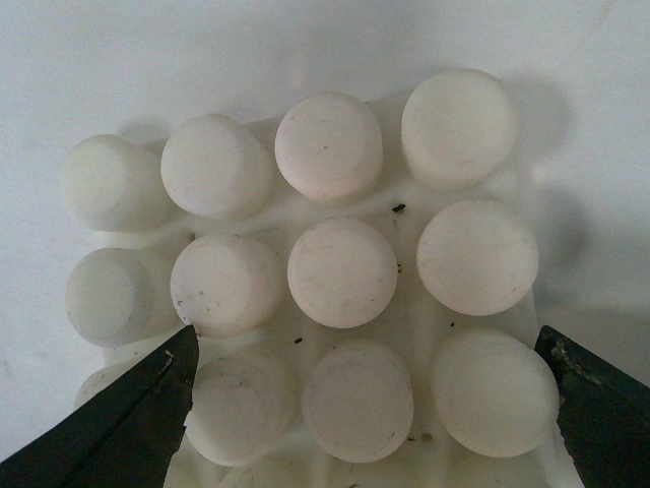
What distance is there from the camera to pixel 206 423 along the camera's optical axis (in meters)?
0.09

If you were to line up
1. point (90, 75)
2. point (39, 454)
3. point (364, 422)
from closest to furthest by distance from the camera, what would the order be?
point (39, 454) < point (364, 422) < point (90, 75)

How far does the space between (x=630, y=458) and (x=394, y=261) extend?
0.06 m

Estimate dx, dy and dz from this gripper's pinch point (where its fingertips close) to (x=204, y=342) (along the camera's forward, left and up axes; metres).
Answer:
(0.014, 0.042, -0.004)

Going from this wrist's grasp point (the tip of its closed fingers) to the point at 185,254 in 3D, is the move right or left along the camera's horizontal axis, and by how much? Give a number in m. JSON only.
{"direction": "left", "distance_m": 0.042}

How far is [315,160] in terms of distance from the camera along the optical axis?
0.09 meters

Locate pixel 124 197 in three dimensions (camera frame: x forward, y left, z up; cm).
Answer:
(10.6, 5.3, 1.3)

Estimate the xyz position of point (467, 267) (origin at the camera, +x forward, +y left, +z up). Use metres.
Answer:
(0.087, -0.031, -0.004)

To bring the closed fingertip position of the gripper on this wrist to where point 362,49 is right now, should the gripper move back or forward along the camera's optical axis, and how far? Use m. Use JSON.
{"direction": "forward", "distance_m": 0.019}

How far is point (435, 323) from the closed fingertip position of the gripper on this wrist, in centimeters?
2.1

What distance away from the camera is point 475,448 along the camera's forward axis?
0.281 feet

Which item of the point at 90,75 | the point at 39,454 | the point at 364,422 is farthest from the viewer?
the point at 90,75

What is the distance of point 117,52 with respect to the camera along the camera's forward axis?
135 mm

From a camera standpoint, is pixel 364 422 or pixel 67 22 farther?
pixel 67 22

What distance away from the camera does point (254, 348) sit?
110mm

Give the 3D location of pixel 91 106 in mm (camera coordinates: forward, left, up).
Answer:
(136, 79, 48)

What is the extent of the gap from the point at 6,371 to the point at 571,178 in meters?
0.19

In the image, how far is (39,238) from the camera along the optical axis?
0.455 ft

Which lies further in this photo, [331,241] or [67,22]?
[67,22]

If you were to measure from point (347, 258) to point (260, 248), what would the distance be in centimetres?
2.5

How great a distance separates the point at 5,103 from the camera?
14.3cm

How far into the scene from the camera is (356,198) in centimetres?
10.5

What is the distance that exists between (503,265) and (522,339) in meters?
0.03

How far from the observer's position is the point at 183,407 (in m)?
0.09

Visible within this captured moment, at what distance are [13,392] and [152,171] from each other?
98mm

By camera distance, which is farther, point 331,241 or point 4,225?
point 4,225
